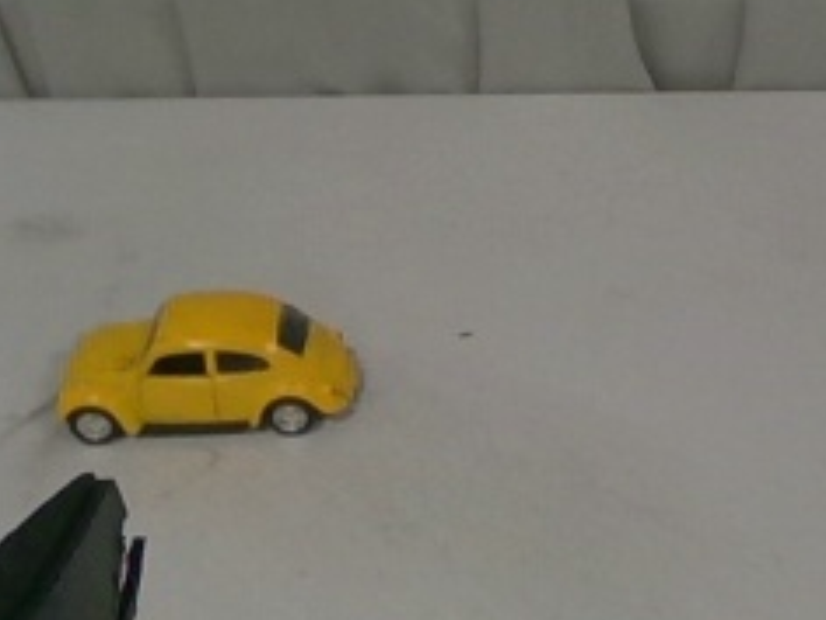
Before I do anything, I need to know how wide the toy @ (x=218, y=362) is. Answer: 0.047 m
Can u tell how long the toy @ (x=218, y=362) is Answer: 0.097 m
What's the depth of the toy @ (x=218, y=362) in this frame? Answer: 0.466 m
